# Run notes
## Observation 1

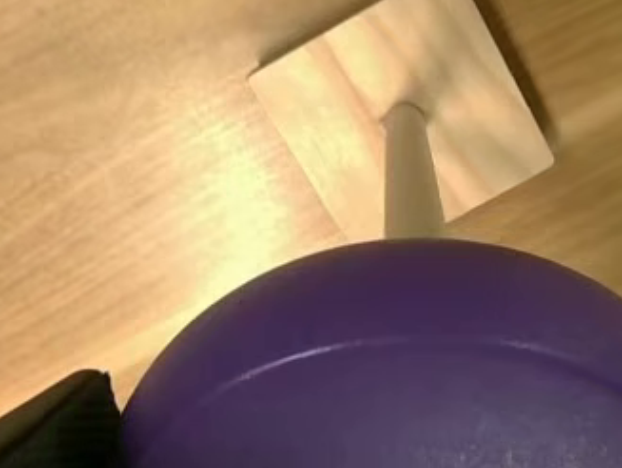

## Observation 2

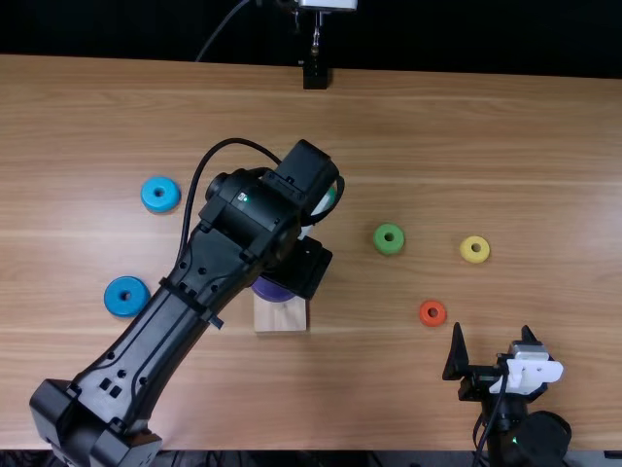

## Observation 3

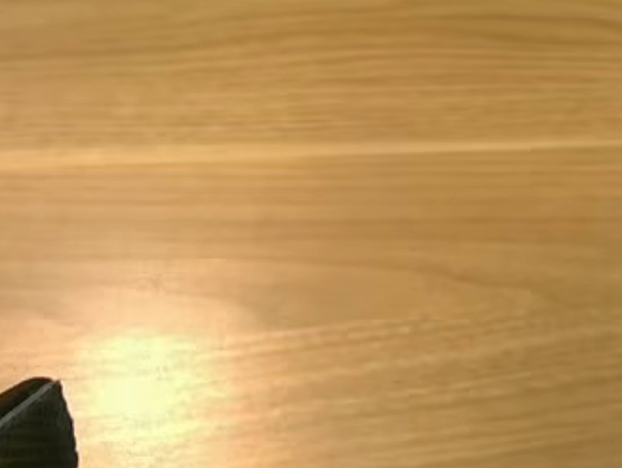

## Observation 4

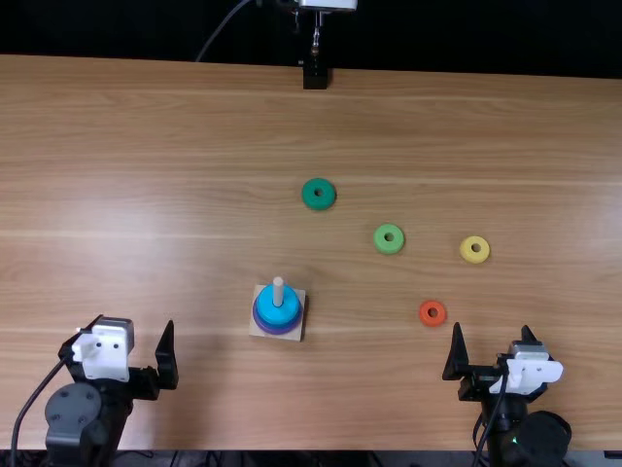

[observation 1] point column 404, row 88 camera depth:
26.2 cm
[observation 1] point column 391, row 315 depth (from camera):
7.0 cm
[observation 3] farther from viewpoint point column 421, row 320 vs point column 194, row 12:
point column 194, row 12
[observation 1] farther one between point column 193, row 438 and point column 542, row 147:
point column 542, row 147
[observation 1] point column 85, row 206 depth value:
31.0 cm
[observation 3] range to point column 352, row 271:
28.0 cm
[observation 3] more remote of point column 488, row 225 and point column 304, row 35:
point column 304, row 35
